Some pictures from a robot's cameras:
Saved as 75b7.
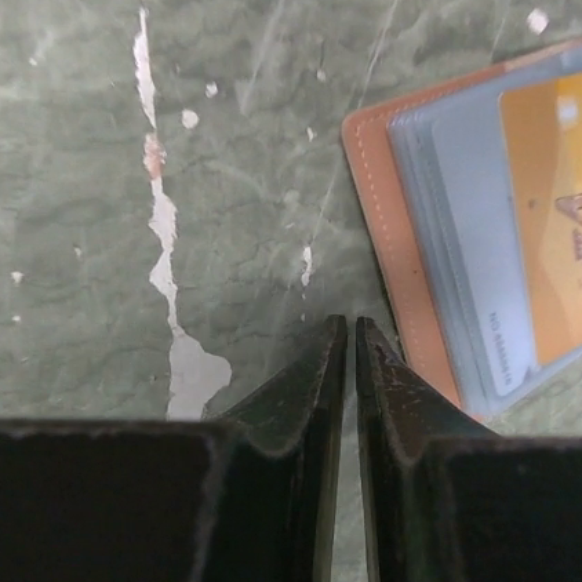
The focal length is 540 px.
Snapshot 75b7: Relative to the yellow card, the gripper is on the left.
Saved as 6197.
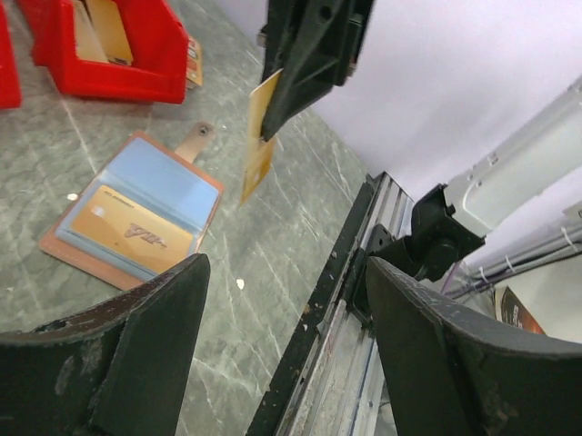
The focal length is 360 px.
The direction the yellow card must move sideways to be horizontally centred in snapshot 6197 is right.
